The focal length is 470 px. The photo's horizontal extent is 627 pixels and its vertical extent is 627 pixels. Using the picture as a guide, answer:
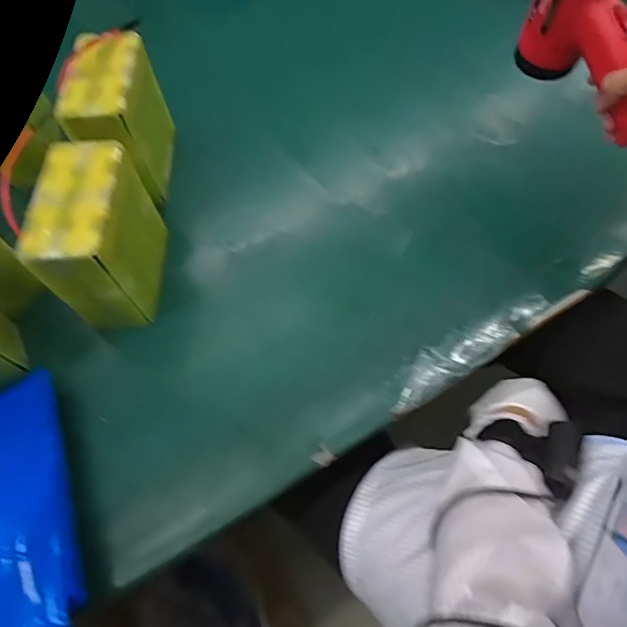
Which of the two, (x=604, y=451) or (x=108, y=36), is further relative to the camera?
(x=108, y=36)

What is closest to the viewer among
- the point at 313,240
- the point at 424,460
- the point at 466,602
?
the point at 466,602

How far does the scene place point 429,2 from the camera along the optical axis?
2.351 ft

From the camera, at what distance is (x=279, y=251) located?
577 millimetres

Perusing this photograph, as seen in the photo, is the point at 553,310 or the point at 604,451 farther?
the point at 553,310

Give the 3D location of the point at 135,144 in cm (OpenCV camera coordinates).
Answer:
(-20.0, -18.9, 52.4)

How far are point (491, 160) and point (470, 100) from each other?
0.10 meters

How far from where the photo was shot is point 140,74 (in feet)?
1.79

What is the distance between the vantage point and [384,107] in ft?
2.16

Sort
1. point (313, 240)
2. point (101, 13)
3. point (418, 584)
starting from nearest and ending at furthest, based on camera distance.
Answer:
1. point (418, 584)
2. point (313, 240)
3. point (101, 13)

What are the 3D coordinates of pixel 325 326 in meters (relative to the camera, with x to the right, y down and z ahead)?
(0.014, 0.015, 0.552)

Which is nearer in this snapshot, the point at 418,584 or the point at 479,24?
the point at 418,584

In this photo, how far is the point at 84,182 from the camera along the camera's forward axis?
17.63 inches

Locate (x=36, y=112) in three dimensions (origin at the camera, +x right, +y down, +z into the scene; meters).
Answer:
(-0.397, -0.288, 0.669)

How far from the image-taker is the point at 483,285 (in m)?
0.54

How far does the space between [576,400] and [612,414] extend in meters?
0.04

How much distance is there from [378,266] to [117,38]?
0.40 m

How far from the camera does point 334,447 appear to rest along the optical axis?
0.46 m

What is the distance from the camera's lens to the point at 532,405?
535 millimetres

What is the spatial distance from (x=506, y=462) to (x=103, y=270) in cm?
40.8

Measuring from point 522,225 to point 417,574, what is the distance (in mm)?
412

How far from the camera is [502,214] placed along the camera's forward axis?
59.3cm
